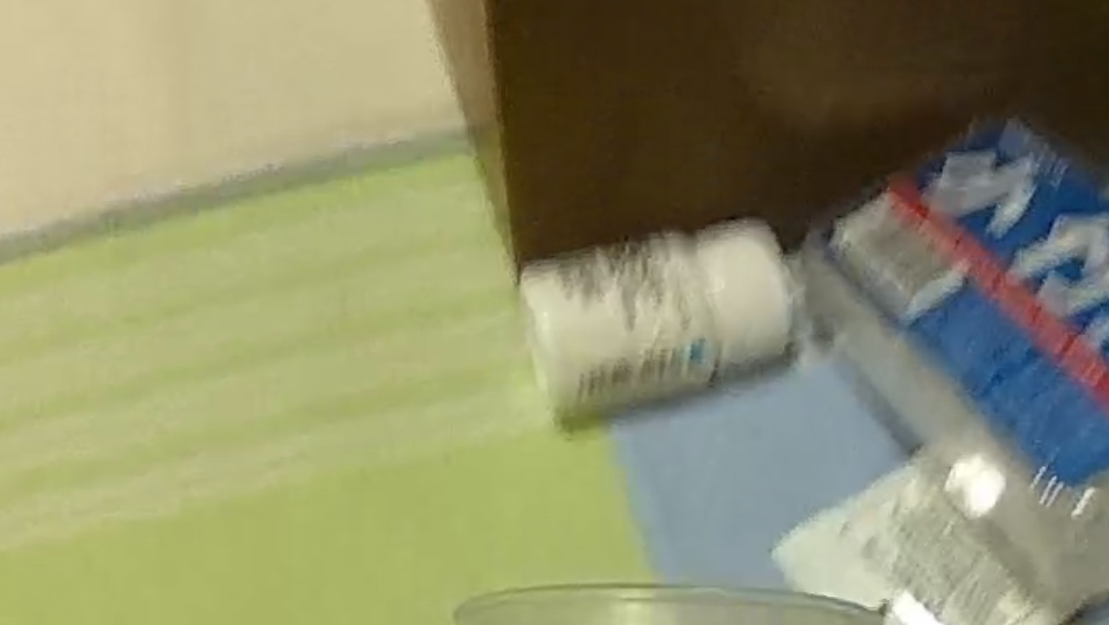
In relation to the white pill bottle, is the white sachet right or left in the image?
right
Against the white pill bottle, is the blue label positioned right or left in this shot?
right
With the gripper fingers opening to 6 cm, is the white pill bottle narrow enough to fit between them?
Yes
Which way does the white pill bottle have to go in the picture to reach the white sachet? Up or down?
down
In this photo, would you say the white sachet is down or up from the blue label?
down
